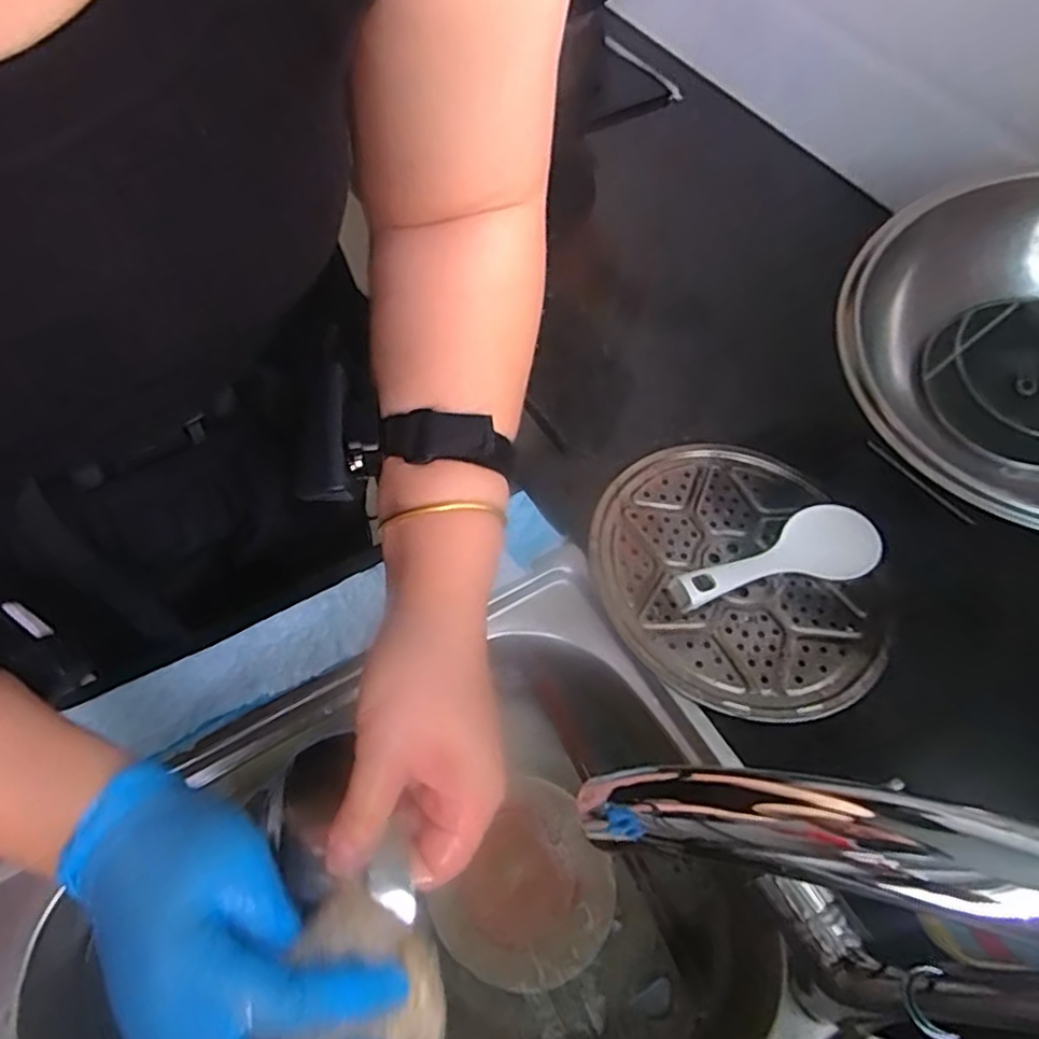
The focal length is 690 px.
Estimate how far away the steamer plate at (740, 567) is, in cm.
56.8
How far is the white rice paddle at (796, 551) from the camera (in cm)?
56.0
